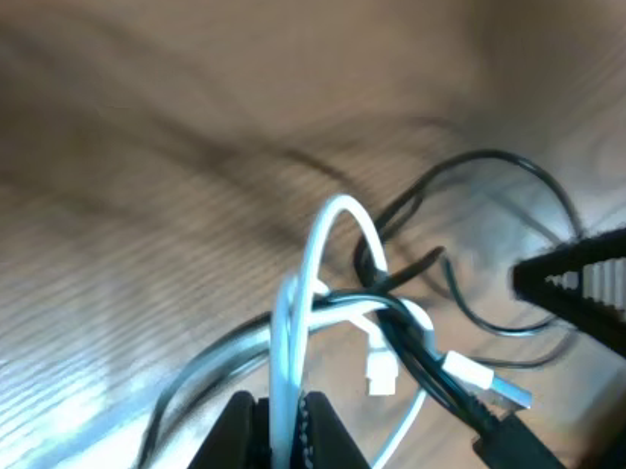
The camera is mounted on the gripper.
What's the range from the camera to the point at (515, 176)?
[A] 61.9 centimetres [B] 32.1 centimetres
B
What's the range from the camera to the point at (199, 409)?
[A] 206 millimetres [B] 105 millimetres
A
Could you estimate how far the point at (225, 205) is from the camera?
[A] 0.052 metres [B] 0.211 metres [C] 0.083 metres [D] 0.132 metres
B
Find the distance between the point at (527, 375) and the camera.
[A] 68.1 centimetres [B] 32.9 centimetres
B
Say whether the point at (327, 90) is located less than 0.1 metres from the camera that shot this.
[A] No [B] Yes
A
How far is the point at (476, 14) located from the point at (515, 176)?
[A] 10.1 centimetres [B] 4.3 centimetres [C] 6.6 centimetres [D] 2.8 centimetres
A
